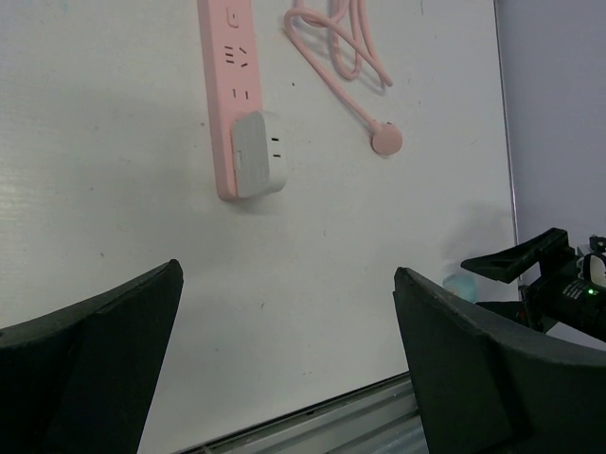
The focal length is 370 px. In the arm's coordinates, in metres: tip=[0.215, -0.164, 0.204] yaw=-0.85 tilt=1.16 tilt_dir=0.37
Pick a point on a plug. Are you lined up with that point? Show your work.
Plug: at (258, 137)
Where the gripper would land if lowered vertically: (147, 277)
Offset right in the picture ~ 0.053 m
Offset up in the picture ~ 0.109 m
Picture right, in the arm's axes = (cos(yaw), sin(yaw)) = (cos(-0.85), sin(-0.85)) = (0.660, -0.751)
Picture up, in the arm's axes = (-sin(yaw), cos(yaw)) = (0.751, 0.660)
Move = offset right * picture right + offset up * picture up = 0.053 * (0.660, -0.751) + 0.109 * (0.751, 0.660) = (0.117, 0.032) m
New position = tip + move = (0.215, -0.164) + (0.117, 0.032) = (0.332, -0.132) m
Length of the move = sqrt(0.117**2 + 0.032**2) = 0.121 m
Lined up (within 0.02 m)? 0.121 >= 0.02, so no
